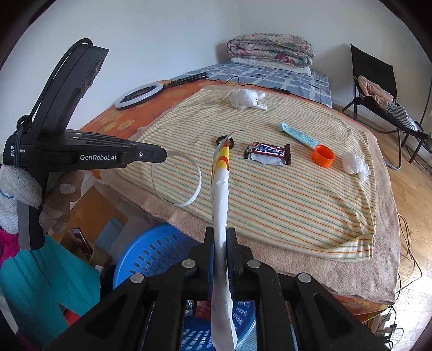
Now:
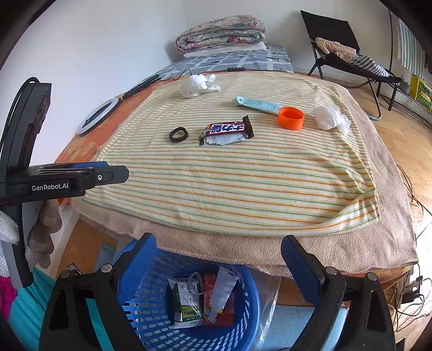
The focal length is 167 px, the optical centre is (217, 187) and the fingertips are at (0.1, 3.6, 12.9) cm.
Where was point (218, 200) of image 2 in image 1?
[252, 210]
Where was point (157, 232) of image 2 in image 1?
[194, 223]
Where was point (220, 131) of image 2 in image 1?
[264, 151]
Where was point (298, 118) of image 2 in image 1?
[329, 158]
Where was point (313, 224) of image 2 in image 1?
[320, 248]
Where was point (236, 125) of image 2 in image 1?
[278, 150]
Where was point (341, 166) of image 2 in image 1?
[352, 208]
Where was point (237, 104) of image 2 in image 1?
[281, 129]
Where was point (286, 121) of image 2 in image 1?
[318, 157]
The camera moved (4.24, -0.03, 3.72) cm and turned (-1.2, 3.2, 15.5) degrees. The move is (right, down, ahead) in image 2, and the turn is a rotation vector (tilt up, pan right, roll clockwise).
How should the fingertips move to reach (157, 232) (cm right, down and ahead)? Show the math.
In image 1: (194, 223)
Lens distortion: too large to triangulate
Depth: about 19.0 cm
Right of the camera: about -7.3 cm
Down from the camera: about 5.4 cm
Offset = (right, down, depth) - fingertips = (-7.3, 5.4, 19.0) - (0.1, 3.6, 12.9) = (-7.4, 1.8, 6.1) cm
Between the fingers? no
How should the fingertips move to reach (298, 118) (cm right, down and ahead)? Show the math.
In image 1: (329, 158)
Lens distortion: too large to triangulate
Depth: about 24.8 cm
Right of the camera: about 14.2 cm
Down from the camera: about -12.1 cm
Offset = (right, down, depth) - fingertips = (14.2, -12.1, 24.8) - (0.1, 3.6, 12.9) = (14.1, -15.7, 11.9) cm
Between the fingers? no
